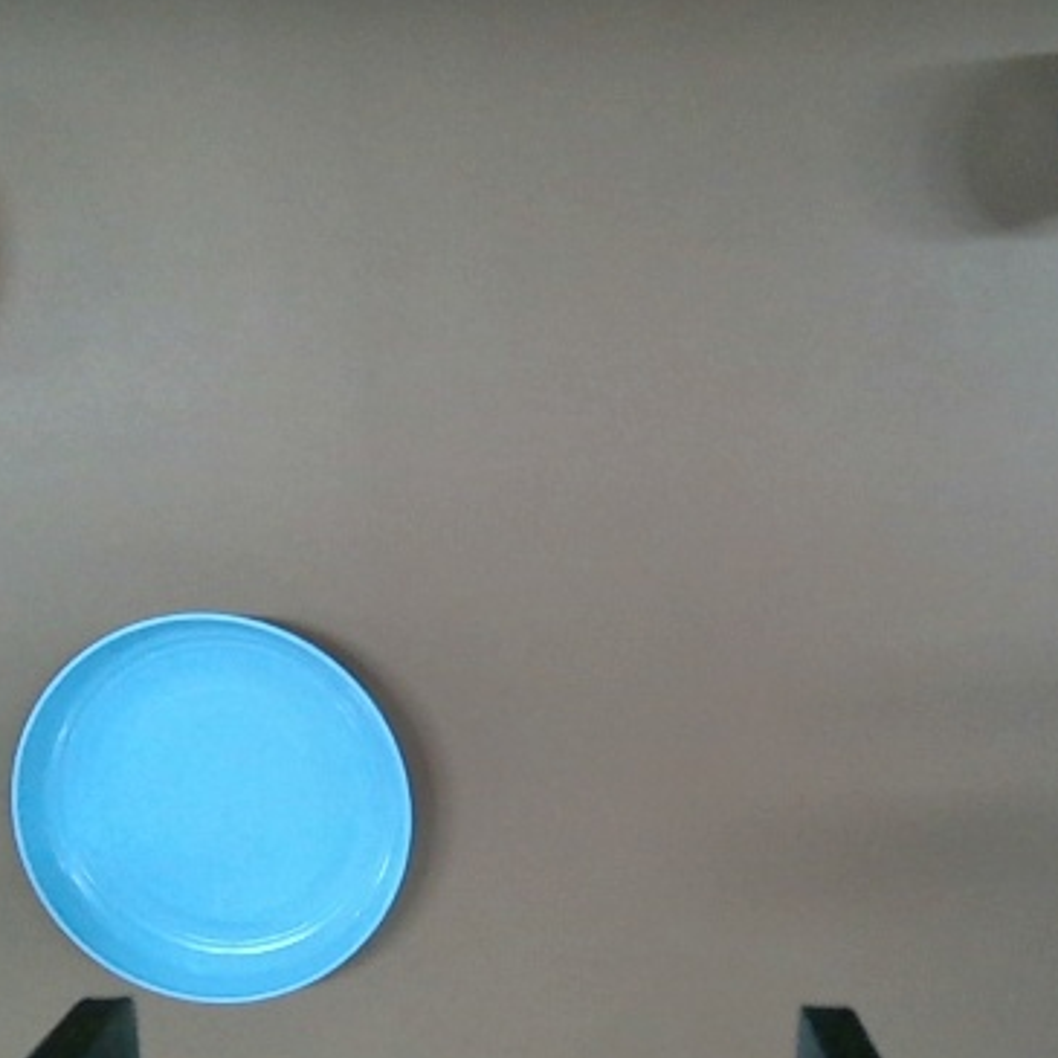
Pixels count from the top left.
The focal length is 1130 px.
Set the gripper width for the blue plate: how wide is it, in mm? approximately 199 millimetres
